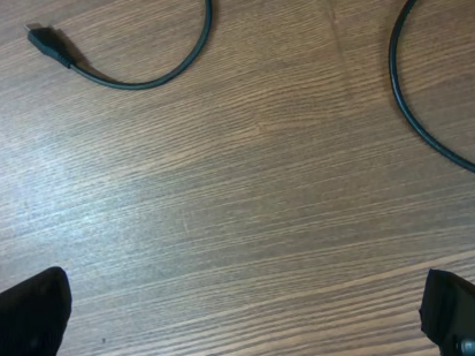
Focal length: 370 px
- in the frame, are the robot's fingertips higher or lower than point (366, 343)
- higher
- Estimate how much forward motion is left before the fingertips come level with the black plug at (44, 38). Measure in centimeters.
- 24.5 centimeters
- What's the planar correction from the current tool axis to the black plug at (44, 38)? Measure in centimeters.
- left: 17.4 centimeters / up: 2.9 centimeters
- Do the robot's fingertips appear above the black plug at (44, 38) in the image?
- no
